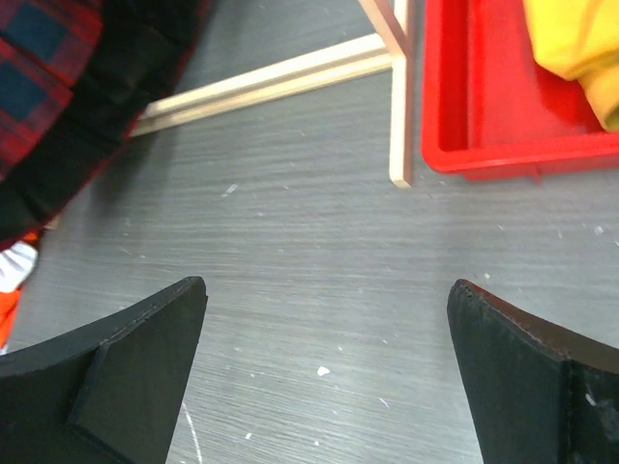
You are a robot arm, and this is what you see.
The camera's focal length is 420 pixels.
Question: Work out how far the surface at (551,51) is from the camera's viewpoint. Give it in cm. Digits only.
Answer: 30

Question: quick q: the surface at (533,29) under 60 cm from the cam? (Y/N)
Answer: Y

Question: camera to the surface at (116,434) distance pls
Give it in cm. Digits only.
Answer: 9

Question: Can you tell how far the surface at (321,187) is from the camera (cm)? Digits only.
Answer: 44

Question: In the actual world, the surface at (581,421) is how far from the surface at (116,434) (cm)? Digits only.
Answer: 9

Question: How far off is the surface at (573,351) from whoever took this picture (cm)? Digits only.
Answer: 8

